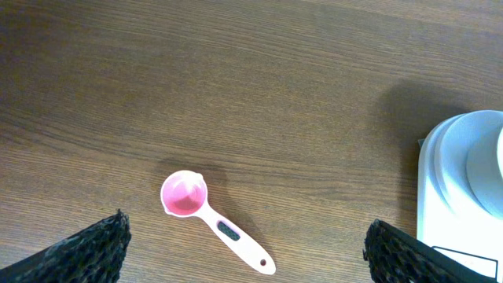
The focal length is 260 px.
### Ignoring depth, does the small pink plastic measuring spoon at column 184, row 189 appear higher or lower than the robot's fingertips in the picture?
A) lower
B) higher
B

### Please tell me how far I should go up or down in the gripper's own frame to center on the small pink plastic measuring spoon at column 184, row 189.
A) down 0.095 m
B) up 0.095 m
A

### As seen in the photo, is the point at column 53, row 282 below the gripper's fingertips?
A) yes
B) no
A

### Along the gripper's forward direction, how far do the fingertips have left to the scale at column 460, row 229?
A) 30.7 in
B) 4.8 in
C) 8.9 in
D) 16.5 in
B

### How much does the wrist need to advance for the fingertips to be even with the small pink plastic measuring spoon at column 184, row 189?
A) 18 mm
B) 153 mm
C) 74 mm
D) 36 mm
B

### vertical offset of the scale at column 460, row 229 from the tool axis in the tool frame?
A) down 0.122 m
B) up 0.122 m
A

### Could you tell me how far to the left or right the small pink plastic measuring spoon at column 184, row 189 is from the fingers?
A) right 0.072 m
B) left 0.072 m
B

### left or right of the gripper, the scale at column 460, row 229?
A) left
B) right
B

